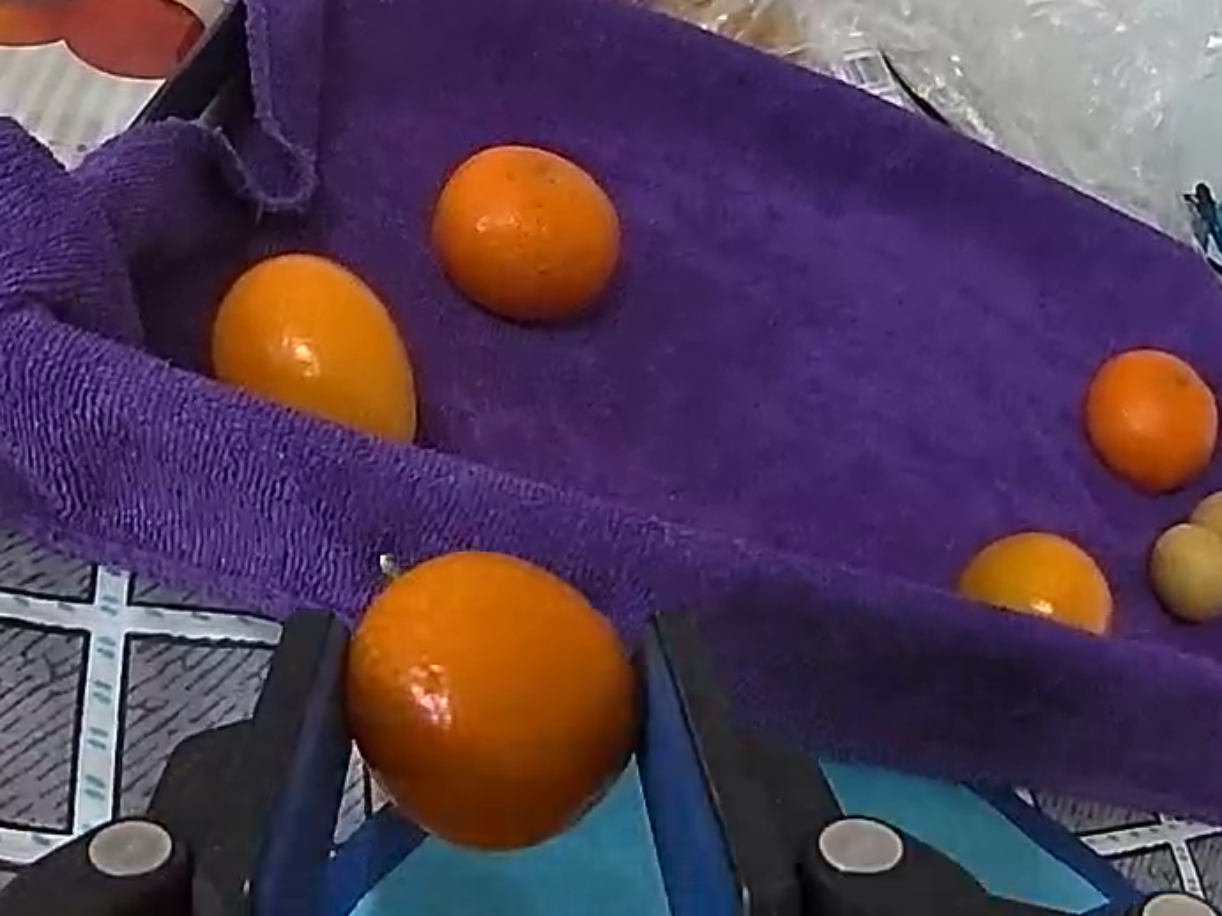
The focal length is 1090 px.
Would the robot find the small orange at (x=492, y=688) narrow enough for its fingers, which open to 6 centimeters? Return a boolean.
true
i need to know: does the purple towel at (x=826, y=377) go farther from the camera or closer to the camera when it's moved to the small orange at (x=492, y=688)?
closer
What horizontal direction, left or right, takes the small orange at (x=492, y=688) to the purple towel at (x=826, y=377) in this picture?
right
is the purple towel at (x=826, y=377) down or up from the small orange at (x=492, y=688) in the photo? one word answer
up
